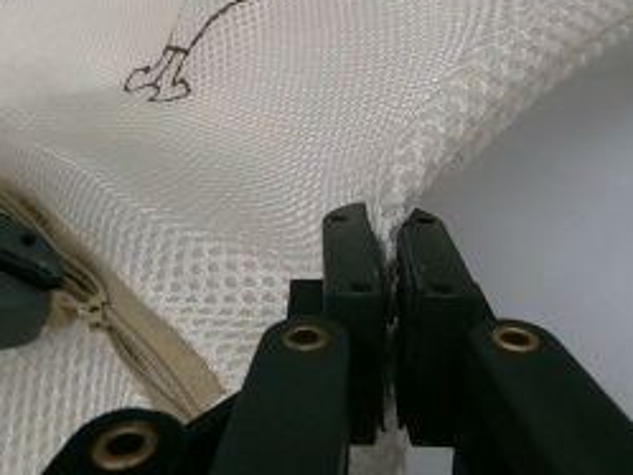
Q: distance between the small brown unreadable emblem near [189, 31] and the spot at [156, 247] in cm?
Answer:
16.1 cm or so.
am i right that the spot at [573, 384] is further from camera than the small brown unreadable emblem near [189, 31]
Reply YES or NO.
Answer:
NO
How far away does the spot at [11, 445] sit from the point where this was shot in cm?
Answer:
That's 12.1 cm.
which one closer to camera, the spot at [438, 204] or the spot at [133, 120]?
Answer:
It's the spot at [438, 204].
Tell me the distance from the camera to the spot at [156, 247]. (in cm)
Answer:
That's 12.2 cm.
